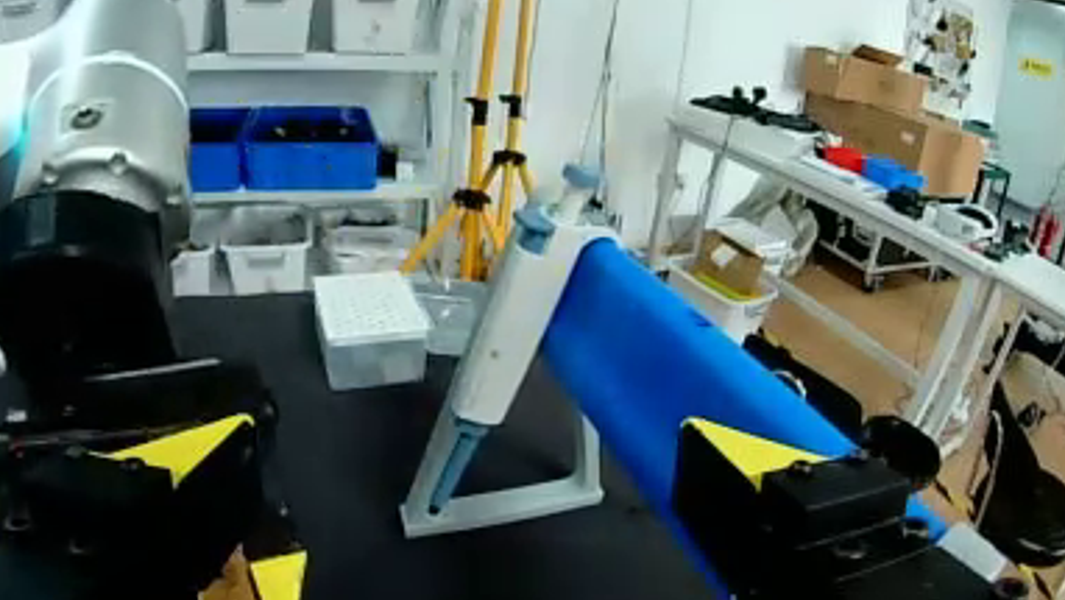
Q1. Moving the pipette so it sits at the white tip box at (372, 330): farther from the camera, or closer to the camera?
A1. farther

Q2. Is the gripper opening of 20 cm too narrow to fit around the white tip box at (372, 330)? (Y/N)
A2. N

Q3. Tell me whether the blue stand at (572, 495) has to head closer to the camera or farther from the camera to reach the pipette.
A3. closer

